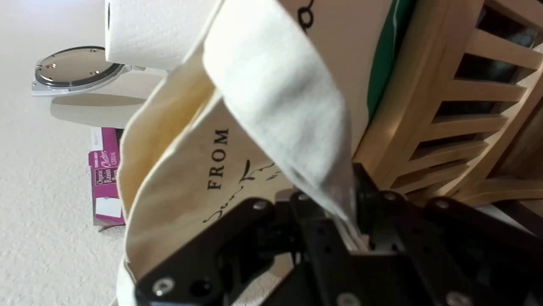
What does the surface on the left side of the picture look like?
It is a pale, off-white surface.

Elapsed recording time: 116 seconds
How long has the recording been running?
The recording has been running for 116 seconds.

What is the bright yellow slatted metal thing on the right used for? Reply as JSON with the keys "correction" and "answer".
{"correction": "The slatted thing on the right is light brown and looks wooden, not bright yellow metal.", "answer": "Its exact use isn't clear from this view."}

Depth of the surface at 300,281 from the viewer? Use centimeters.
8.5 centimeters

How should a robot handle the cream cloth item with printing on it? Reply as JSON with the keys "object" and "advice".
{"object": "cream printed cloth", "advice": "Pinch a fold of the fabric firmly and lift slowly, since it is soft and may sag or snag on things nearby."}

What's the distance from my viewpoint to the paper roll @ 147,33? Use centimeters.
45.6 centimeters

